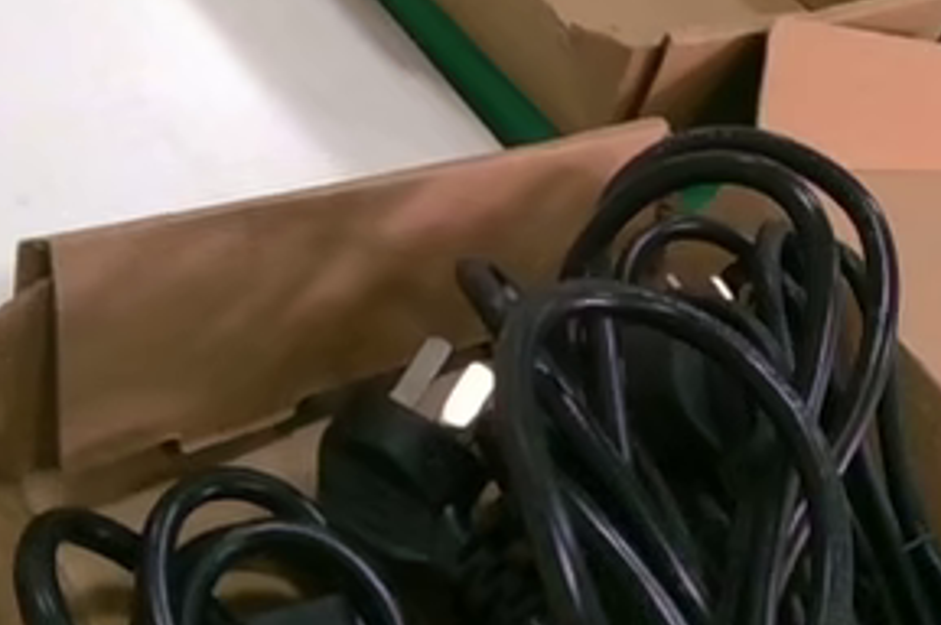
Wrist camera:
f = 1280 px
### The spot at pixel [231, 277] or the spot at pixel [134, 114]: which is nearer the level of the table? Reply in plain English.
It's the spot at pixel [134, 114].

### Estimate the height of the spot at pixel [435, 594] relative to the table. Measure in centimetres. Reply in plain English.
Its height is 2.2 cm.

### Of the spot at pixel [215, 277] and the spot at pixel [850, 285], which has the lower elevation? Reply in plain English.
It's the spot at pixel [215, 277].

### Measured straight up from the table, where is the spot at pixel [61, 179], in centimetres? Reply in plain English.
Its height is 0.0 cm.

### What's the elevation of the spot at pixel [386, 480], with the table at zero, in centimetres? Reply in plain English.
It's 3.4 cm up.

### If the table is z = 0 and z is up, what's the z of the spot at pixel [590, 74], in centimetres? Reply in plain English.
Its height is 4.5 cm.

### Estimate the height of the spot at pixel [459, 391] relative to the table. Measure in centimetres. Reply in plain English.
Its height is 4.5 cm.

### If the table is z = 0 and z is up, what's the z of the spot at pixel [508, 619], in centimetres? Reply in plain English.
It's 3.1 cm up.

